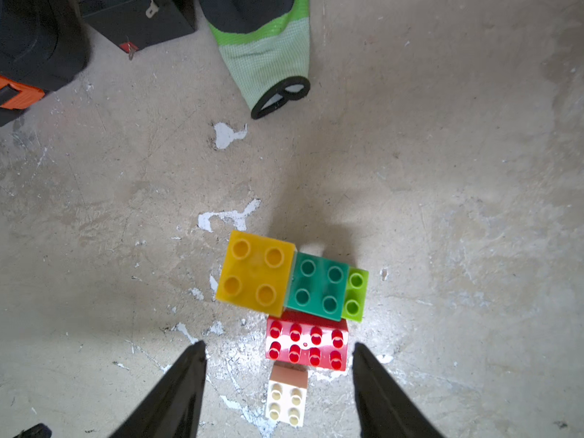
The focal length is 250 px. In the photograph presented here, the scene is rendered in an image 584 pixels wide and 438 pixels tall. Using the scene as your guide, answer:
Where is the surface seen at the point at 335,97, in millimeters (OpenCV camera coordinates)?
(34, -89, 197)

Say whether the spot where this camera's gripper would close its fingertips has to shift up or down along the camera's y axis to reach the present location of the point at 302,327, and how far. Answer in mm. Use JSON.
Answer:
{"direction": "down", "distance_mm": 29}

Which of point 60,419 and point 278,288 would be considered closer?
point 278,288

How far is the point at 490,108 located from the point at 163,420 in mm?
248

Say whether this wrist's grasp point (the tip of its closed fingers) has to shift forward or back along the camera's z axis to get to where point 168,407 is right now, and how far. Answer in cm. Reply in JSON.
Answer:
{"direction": "back", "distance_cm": 2.9}

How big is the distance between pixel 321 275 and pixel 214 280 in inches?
4.37

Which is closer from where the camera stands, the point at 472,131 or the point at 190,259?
the point at 472,131

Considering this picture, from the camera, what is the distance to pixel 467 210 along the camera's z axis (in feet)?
0.64

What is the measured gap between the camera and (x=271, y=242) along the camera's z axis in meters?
0.12

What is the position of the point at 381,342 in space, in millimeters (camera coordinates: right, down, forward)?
(73, 95, 209)

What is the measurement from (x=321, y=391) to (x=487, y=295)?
0.15 m

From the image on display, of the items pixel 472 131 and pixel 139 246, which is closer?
pixel 472 131

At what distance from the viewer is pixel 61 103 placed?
0.22m

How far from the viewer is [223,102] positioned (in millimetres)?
206

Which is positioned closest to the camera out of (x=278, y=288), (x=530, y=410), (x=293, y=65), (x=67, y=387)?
(x=278, y=288)

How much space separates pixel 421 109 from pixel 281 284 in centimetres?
16.5

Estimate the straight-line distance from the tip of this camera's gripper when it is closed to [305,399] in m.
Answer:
0.16

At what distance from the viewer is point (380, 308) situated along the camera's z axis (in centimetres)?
20.7

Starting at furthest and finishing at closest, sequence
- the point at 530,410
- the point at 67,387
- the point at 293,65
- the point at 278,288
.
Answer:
the point at 67,387
the point at 530,410
the point at 293,65
the point at 278,288

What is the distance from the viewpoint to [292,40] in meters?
0.19

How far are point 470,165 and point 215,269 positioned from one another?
0.22 metres

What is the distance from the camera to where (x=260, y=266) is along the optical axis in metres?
0.12

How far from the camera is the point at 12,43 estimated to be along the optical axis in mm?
161

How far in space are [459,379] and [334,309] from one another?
5.34 inches

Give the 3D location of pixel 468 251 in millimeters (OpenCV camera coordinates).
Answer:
(131, 23, 197)

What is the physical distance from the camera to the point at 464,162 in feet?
0.63

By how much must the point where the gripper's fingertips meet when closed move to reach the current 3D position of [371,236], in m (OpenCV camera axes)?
(0.070, -0.037, 0.108)
